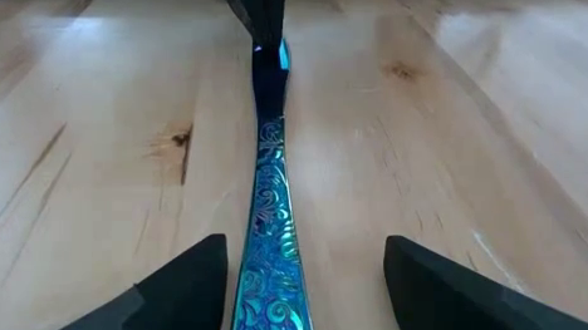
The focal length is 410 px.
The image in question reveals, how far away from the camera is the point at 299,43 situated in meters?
0.247

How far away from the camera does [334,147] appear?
16.1 cm

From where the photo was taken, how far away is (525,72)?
20.8cm

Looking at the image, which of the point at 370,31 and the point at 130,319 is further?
the point at 370,31

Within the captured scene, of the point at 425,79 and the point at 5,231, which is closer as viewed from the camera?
the point at 5,231

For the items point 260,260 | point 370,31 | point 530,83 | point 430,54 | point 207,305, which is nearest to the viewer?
point 207,305

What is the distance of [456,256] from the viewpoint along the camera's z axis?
0.373 ft

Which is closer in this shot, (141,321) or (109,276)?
(141,321)

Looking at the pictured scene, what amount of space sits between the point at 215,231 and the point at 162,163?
0.140 feet

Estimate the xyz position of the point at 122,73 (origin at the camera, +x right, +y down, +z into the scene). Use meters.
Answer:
(-0.091, -0.048, 0.213)

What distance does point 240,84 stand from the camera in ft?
0.666

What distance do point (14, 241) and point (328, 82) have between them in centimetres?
15.0

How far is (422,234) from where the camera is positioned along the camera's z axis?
4.80 inches

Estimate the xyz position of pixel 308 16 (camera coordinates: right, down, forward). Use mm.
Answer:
(9, -101, 283)

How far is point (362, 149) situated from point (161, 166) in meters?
0.076

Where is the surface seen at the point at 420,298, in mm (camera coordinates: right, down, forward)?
(27, 29, 88)

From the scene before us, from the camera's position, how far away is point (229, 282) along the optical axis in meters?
0.105

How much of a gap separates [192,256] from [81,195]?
0.068 m

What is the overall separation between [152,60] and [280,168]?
0.130m

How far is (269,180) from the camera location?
13.4 centimetres

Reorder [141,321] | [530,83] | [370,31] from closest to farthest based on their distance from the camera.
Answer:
[141,321], [530,83], [370,31]

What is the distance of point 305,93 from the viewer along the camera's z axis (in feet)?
0.645

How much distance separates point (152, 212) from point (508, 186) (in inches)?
4.57
